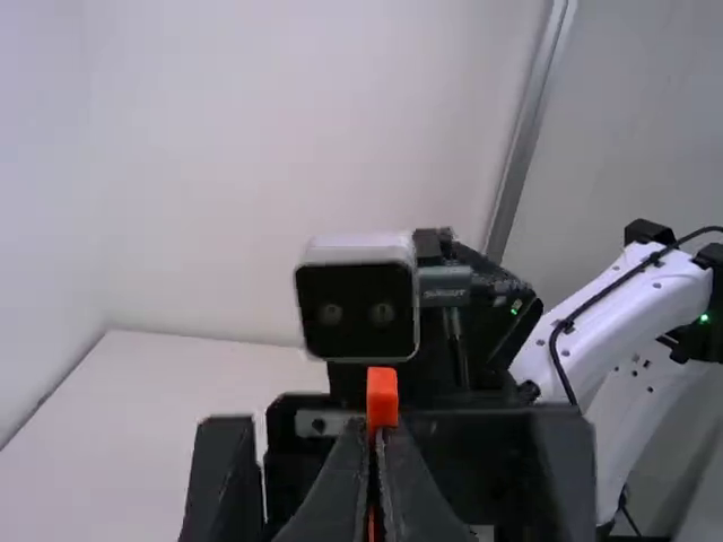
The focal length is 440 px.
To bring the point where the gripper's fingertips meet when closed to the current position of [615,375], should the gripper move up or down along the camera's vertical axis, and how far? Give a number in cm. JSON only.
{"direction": "down", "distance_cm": 6.3}

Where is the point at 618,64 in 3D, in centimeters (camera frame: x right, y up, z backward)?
(45.6, 38.8, -80.6)

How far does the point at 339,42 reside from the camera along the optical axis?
772mm

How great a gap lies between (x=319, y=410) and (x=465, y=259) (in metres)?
0.114

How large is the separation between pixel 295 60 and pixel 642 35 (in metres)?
0.625

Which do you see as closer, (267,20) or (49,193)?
(49,193)

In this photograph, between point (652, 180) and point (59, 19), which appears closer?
point (59, 19)

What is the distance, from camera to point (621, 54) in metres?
0.799

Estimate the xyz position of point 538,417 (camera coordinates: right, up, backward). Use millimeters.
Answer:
(56, -48, -147)

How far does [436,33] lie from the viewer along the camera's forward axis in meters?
0.778

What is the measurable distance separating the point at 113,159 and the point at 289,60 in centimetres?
37.6

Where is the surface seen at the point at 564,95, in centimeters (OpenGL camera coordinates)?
(36.3, 33.8, -82.2)

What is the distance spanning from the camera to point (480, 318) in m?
0.236

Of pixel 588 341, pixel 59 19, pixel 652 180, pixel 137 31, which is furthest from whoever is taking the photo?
pixel 652 180

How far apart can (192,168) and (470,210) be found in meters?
0.555

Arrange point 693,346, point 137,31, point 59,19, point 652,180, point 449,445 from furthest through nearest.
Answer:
point 652,180, point 137,31, point 59,19, point 693,346, point 449,445

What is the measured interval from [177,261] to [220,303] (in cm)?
12.4

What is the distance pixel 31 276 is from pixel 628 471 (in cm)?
83.6

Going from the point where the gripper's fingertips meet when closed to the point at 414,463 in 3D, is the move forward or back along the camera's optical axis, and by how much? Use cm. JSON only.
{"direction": "back", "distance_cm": 2.6}

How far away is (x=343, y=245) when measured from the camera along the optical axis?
15.9 cm

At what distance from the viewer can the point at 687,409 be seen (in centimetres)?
124.2

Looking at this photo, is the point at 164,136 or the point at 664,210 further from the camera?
the point at 664,210

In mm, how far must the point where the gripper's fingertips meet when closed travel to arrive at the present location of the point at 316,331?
67

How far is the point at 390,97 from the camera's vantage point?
815 mm

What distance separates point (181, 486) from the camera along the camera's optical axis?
2.021ft

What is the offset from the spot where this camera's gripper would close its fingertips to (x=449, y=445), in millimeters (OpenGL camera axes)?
(28, -27, -64)

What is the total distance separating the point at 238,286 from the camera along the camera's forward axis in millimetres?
938
